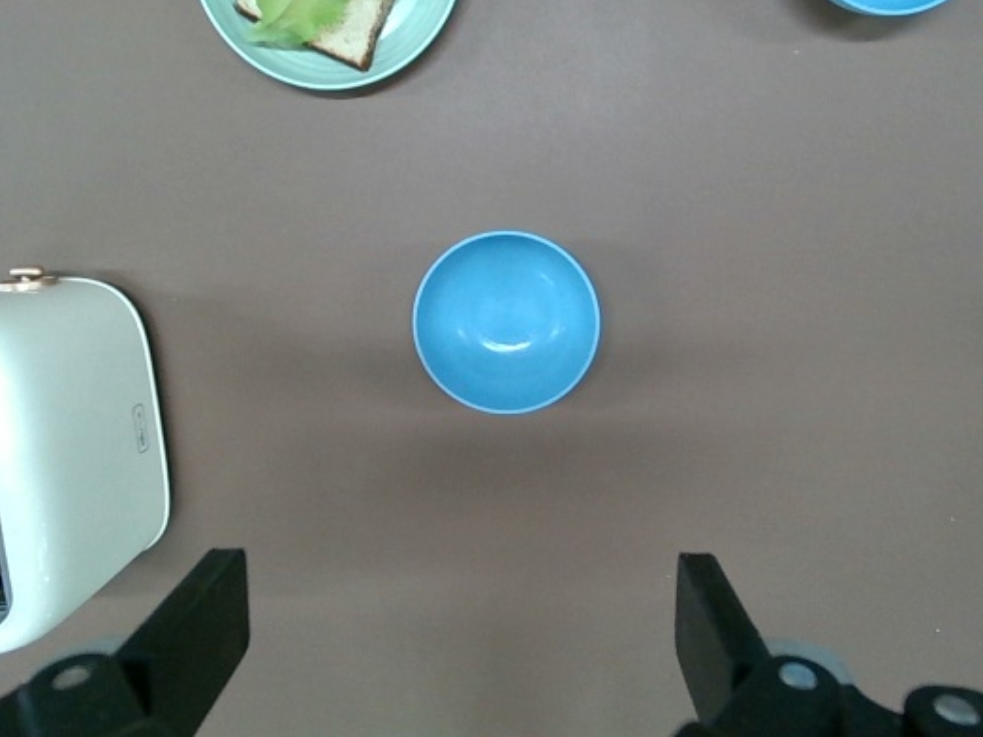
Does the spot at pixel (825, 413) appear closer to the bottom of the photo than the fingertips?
No.
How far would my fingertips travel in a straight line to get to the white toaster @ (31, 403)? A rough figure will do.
The white toaster sits 0.39 meters from the gripper's fingertips.
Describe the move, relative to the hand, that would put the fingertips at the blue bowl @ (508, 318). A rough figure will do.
Your fingertips get to the blue bowl @ (508, 318) if you move the hand 0.01 meters right, 0.01 meters up and 0.40 meters forward.
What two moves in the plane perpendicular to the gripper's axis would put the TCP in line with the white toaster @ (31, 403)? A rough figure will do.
The sideways and vertical offset from the gripper's axis to the white toaster @ (31, 403) is 0.28 meters left and 0.03 meters down.
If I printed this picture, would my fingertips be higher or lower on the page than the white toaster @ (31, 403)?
The fingertips are lower in the picture.
